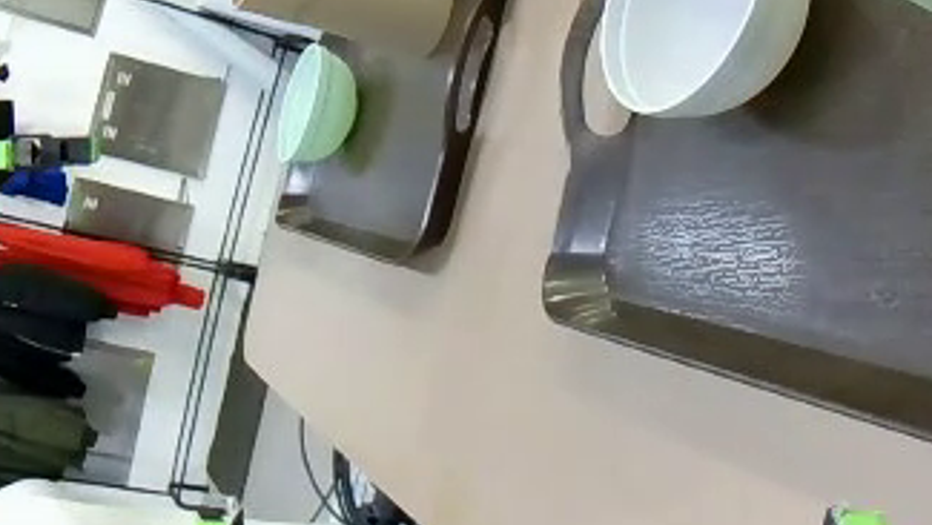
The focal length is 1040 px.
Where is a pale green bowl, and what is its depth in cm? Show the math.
Position in the image: (319, 96)
Opposite edges: (303, 163), (334, 55)
Size in pixels = √((334 − 303)² + (163 − 55)²) = 112 px
Actual size ≈ 10.1 cm
Depth = focal length × actual size / size in pixels = 1040 × 10.1 / 112 = 93.8 cm
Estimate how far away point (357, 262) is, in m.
0.868
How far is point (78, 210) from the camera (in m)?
4.140
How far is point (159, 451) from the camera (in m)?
4.414
